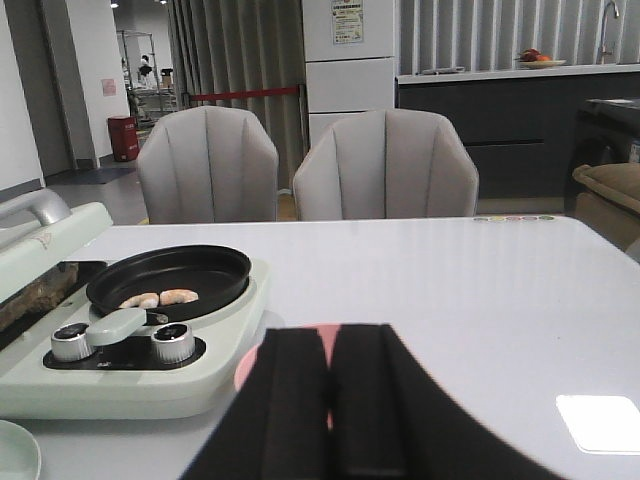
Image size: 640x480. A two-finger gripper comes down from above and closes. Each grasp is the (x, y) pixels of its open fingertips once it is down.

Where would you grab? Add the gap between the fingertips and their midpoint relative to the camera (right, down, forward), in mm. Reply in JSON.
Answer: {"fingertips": [[139, 357], [208, 342]], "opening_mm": 54, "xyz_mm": [-116, 98, 401]}

